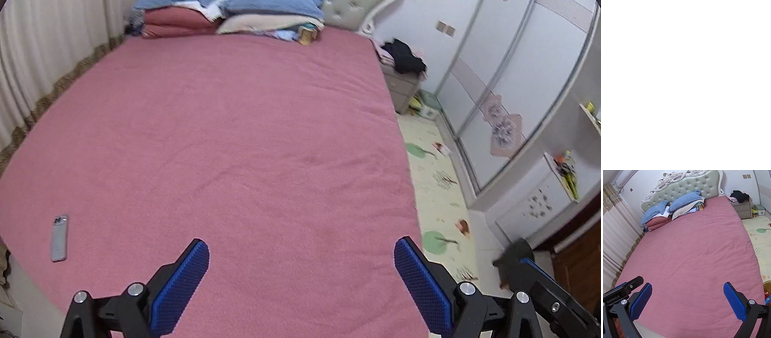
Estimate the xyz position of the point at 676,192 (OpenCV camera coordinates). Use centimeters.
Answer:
(-23.2, -131.8, 162.5)

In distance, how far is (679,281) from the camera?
64.6cm

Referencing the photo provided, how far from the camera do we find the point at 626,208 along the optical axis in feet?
6.480

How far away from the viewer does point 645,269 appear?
98.4cm

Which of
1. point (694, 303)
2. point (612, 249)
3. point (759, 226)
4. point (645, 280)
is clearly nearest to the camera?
point (694, 303)

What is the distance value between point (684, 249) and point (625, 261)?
5.733ft

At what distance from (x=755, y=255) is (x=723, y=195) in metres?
1.518

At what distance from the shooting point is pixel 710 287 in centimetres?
51.0

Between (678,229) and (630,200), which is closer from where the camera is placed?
(678,229)

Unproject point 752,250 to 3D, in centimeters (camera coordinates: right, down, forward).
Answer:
(48.5, -3.5, 53.7)

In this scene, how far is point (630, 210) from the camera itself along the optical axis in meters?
2.091

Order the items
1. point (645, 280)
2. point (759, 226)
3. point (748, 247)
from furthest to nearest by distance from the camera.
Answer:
point (759, 226), point (645, 280), point (748, 247)

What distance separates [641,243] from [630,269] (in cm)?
66.2

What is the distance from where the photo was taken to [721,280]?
50.6 cm

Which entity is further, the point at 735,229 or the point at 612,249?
the point at 612,249

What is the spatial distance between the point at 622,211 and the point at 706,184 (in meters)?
2.181

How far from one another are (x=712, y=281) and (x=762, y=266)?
842 mm

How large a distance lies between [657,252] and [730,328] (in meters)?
1.048

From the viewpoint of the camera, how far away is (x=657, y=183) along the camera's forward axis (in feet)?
4.997

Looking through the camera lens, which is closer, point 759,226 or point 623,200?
point 759,226

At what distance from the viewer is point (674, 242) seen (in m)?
1.054

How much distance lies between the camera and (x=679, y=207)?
4.952ft

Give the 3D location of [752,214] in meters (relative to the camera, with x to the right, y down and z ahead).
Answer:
(1.346, -0.835, 1.390)
